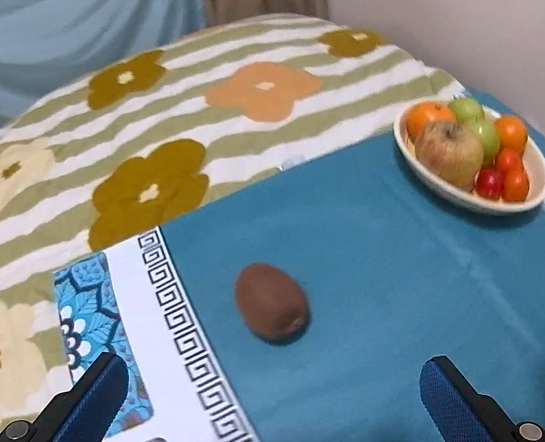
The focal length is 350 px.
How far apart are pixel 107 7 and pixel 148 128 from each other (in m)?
0.822

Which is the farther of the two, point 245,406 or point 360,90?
point 360,90

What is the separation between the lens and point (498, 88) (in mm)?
848

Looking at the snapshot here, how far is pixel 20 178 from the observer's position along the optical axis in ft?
2.352

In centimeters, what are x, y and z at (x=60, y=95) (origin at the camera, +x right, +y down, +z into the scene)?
(-69.2, -43.2, 94.3)

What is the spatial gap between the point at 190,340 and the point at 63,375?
32.4cm

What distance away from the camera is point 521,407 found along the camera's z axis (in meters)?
0.197

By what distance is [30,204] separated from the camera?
66.9cm

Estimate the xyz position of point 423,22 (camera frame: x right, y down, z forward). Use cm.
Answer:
(50.7, -69.8, 97.4)

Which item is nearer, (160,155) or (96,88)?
(160,155)

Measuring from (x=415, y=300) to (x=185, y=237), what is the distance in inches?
8.73

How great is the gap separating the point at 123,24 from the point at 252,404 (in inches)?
58.69

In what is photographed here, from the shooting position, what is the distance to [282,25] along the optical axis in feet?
3.632

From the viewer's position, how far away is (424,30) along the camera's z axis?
98.9 cm

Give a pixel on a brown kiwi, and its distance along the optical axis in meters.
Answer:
(271,305), 0.244 meters

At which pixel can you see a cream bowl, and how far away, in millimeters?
(534, 197), 303 millimeters

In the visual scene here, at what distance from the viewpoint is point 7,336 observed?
0.470 metres

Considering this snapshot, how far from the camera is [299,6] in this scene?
138.0cm

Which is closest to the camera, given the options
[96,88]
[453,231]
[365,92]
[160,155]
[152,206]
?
[453,231]
